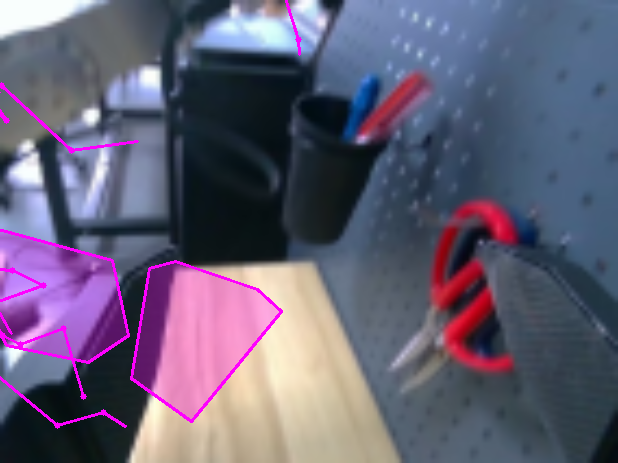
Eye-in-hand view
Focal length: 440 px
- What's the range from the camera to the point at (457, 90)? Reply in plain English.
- Seen from the camera, the point at (457, 90) lies at a depth of 31.3 cm.
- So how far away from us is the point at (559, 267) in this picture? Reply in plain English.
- The point at (559, 267) has a depth from the camera of 8.2 cm.
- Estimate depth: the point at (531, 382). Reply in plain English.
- Along the camera's viewing axis, the point at (531, 382) is 8.8 cm out.
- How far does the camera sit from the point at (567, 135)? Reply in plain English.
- Looking through the camera, the point at (567, 135) is about 23.1 cm away.
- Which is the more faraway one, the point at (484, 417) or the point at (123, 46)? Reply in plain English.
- Of the point at (484, 417) and the point at (123, 46), the one sitting further away is the point at (484, 417).
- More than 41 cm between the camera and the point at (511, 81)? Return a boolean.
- false
